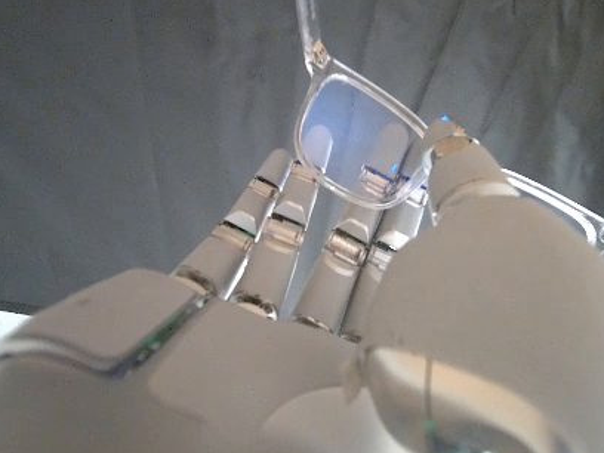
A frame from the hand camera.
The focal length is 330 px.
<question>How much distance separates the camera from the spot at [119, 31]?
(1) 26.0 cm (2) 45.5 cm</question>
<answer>(2)</answer>
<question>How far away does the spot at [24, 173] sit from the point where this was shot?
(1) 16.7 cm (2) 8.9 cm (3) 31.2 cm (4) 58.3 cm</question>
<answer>(4)</answer>
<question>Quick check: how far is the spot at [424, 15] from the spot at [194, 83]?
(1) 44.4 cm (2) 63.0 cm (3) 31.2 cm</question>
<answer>(3)</answer>
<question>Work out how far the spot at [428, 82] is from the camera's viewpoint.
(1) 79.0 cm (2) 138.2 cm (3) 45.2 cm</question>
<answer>(3)</answer>
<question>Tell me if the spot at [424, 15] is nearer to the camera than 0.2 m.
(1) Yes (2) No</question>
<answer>(2)</answer>
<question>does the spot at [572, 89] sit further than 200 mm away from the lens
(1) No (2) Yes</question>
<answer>(2)</answer>
